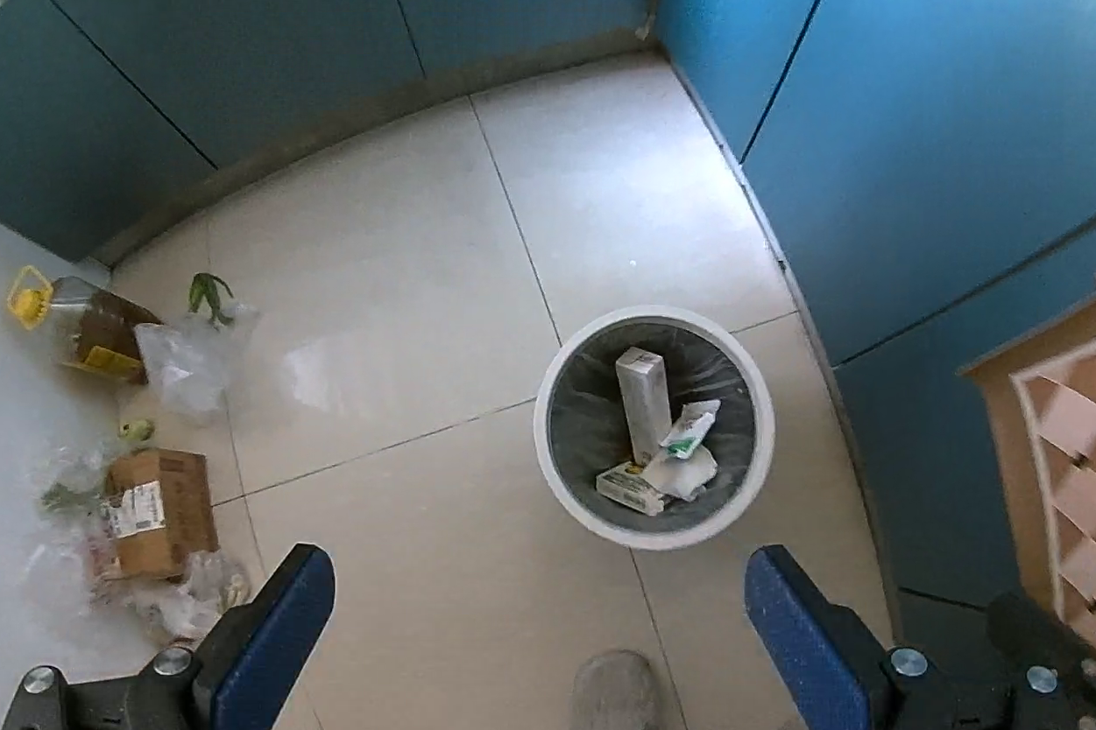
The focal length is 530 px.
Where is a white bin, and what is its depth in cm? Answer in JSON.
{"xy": [577, 424], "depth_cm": 61.1}
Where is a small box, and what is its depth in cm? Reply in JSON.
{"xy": [641, 373], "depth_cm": 58.3}
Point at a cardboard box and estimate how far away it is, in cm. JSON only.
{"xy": [159, 491], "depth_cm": 67.3}
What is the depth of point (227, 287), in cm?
87.0
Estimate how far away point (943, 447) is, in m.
0.45
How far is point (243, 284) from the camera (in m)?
0.87
